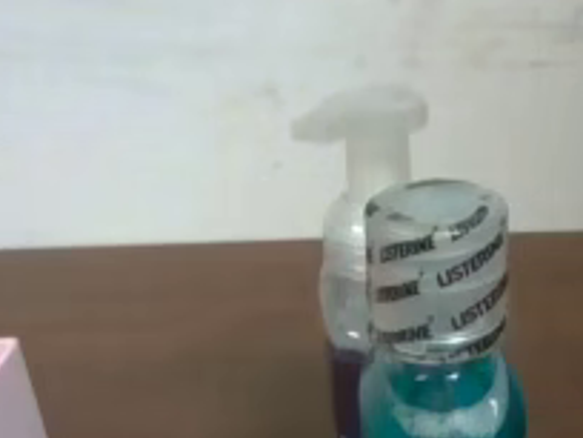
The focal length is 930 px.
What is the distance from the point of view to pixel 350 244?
322 mm

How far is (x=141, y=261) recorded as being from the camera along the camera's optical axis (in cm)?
63.9

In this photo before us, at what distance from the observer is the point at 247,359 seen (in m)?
0.503

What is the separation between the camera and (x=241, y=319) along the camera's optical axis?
550 millimetres

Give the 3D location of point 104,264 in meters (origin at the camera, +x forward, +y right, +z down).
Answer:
(0.639, -0.114, 0.031)

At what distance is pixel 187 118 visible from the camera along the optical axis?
0.629 meters

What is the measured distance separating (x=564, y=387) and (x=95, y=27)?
358mm

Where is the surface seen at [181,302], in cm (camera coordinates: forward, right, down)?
(57.8, -6.1, 5.0)

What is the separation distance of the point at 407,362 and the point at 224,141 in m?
0.443

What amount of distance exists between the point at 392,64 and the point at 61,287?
0.245 metres

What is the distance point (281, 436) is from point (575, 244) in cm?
26.8

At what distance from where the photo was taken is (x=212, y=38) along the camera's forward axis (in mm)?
608

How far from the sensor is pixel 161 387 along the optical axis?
0.487 m

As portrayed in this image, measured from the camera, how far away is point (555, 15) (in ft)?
1.880

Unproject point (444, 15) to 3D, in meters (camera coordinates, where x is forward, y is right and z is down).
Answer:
(0.583, 0.096, -0.125)

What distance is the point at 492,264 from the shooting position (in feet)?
0.642

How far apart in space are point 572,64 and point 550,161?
66 mm
